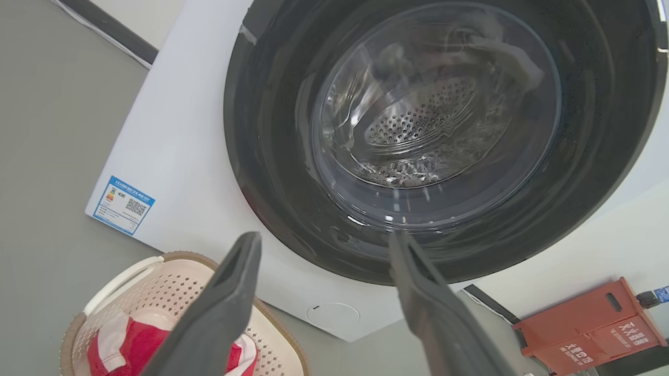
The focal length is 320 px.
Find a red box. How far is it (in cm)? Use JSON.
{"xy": [597, 327], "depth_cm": 118.7}
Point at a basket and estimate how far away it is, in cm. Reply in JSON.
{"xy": [163, 283], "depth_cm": 47.6}
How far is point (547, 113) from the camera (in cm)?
37.5
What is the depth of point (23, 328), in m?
0.40
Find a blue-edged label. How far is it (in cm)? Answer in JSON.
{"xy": [125, 204], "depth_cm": 50.7}
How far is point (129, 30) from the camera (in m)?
0.90
